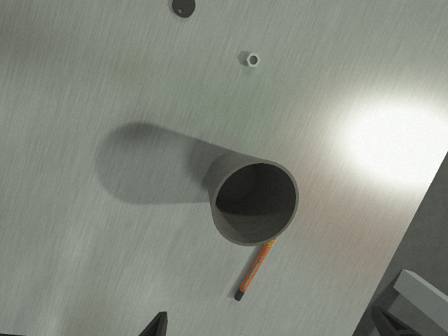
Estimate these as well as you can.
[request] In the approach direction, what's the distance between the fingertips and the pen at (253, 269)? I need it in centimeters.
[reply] approx. 21.1 cm
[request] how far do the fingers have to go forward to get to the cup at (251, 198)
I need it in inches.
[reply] approx. 8.1 in
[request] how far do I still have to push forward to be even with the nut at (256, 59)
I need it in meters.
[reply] approx. 0.225 m
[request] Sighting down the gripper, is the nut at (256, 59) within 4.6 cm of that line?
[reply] no
